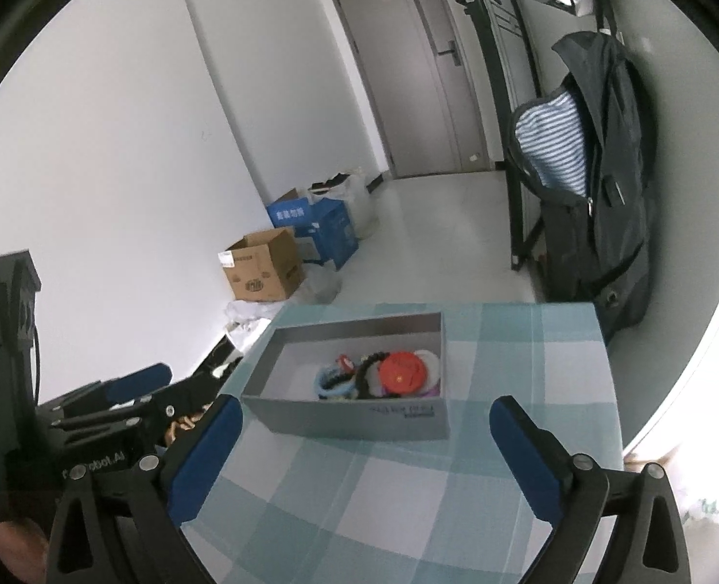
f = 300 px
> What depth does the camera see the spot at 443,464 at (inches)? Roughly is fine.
8 in
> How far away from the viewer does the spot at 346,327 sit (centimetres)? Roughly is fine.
30 cm
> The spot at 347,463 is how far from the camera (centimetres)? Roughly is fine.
23 cm
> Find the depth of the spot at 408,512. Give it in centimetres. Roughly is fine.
18 cm
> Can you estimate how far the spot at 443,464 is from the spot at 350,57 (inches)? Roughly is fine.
103 in
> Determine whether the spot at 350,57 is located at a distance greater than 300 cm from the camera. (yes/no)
No
